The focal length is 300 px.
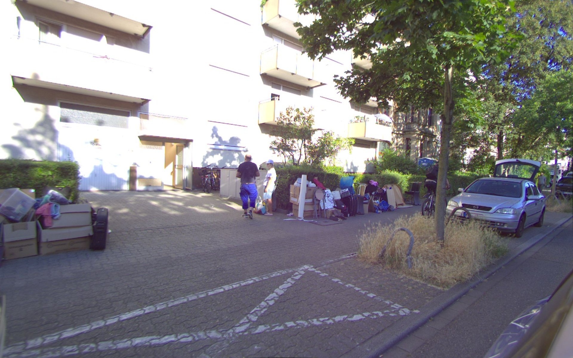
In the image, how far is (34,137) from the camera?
10534 mm

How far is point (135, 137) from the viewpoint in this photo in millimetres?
12690

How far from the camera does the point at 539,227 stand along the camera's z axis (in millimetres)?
8530

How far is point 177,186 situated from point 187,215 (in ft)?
25.2

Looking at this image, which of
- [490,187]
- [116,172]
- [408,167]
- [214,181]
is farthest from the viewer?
[408,167]

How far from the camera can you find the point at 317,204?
27.7ft

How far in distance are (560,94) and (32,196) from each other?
20008 mm

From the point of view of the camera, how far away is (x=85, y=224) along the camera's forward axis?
472 cm

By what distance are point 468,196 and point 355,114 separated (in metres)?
15.7

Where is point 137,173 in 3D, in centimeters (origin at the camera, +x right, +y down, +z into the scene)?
(-631, -10, 1287)

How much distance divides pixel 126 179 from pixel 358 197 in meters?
9.66

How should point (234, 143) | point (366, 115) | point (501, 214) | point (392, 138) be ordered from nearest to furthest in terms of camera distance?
point (501, 214) → point (234, 143) → point (366, 115) → point (392, 138)

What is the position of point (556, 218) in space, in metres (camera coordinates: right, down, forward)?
(9.74, 1.46, 10.54)

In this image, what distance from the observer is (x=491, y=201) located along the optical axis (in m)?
7.44

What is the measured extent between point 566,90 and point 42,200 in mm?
20274

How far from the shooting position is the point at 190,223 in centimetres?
680

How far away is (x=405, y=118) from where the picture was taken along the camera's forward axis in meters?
27.3

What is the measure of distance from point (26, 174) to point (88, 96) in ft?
26.7

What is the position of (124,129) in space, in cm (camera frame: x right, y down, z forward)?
(-666, -187, 1248)

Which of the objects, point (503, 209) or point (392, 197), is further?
point (392, 197)

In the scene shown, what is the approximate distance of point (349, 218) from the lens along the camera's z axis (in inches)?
333

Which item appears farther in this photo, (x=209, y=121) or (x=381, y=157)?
(x=381, y=157)

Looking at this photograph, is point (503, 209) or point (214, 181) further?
point (214, 181)
